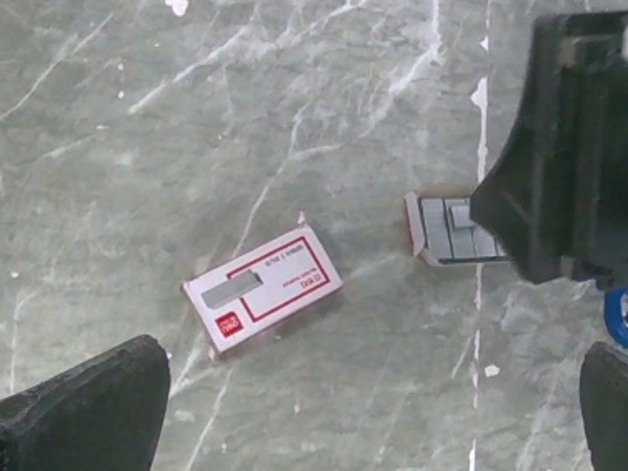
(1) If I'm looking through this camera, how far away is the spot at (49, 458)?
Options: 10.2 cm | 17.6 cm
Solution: 10.2 cm
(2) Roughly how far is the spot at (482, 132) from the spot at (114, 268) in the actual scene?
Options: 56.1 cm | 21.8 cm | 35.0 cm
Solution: 21.8 cm
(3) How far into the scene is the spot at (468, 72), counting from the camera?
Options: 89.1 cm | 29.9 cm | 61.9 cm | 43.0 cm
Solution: 43.0 cm
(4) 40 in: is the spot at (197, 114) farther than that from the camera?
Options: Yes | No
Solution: No
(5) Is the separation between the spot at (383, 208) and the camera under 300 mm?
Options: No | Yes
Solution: No
